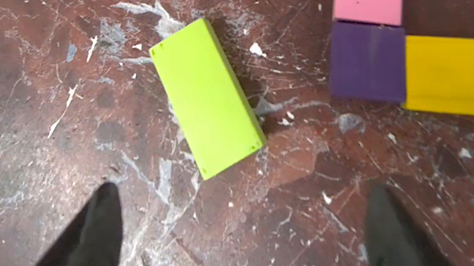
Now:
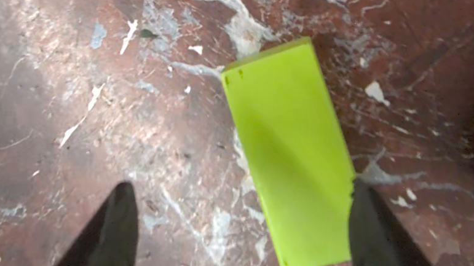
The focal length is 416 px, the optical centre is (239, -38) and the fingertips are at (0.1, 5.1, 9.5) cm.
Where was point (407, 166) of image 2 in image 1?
[284, 95]
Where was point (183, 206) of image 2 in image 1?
[138, 163]
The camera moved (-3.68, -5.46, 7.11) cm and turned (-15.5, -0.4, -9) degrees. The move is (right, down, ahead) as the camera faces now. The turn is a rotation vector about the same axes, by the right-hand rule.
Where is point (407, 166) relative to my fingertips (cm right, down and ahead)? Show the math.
Match in image 1: (284, 95)
Lens distortion: small
Corrected for the turn = (284, 95) rotated by (15.5, 0.4, 9) degrees = (273, -16)
Shift in y = -16 - 166 = -182 px
Pixels from centre = -16 - (-38) = 22 px
Depth = (focal length * move down - pixels from centre * move ahead) / shift = (416 * (-5.46) - 22 * 7.11) / (-182) = (-2271.36 - 156.42) / (-182) = -2427.78 / (-182) = 13.3 cm
Right of the camera ≈ 5.4 cm
Down from the camera ≈ 6.1 cm
Offset = (right, down, depth) - fingertips = (5.4, 6.1, 13.3) - (0.1, 5.1, 9.5) = (5.3, 1.0, 3.8) cm
Between the fingers? no
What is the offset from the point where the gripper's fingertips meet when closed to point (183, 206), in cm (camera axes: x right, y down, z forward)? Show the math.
Match in image 1: (138, 163)
Lens distortion: small
Corrected for the turn = (138, 163) rotated by (15.5, 0.4, 9) degrees = (130, 22)
Shift in y = 22 - 206 = -184 px
Pixels from centre = 22 - (-38) = 60 px
Depth = (focal length * move down - pixels from centre * move ahead) / shift = (416 * (-5.46) - 60 * 7.11) / (-184) = (-2271.36 - 426.6) / (-184) = -2697.96 / (-184) = 14.7 cm
Right of the camera ≈ -2.0 cm
Down from the camera ≈ 8.1 cm
Offset = (right, down, depth) - fingertips = (-2.0, 8.1, 14.7) - (0.1, 5.1, 9.5) = (-2.1, 3.0, 5.2) cm
Between the fingers? no
